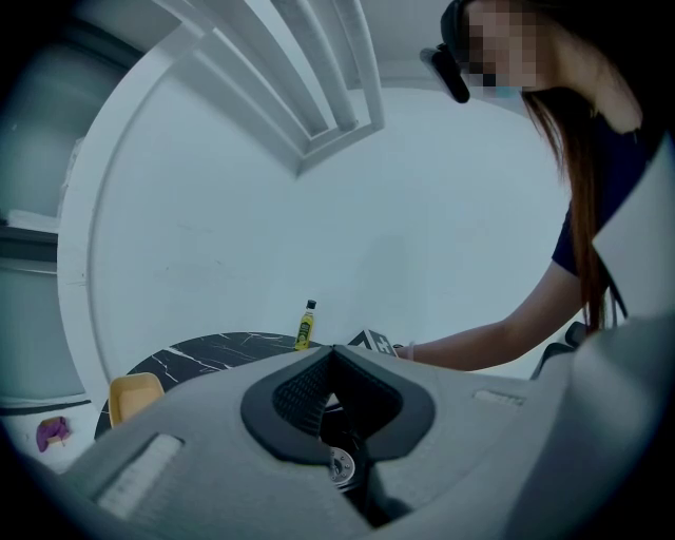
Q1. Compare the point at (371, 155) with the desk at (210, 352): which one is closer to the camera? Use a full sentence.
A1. Between the point at (371, 155) and the desk at (210, 352), the lens is nearest to the desk at (210, 352).

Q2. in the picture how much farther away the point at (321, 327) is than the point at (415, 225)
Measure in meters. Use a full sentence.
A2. The front-to-back separation from the point at (415, 225) back to the point at (321, 327) is 0.143 meters.

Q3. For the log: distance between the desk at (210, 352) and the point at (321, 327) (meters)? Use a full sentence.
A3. In the real scene, the desk at (210, 352) and the point at (321, 327) are separated by 0.588 meters, point to point.

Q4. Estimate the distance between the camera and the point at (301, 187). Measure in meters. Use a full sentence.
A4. The z-distance from the camera to the point at (301, 187) is 1.010 meters.

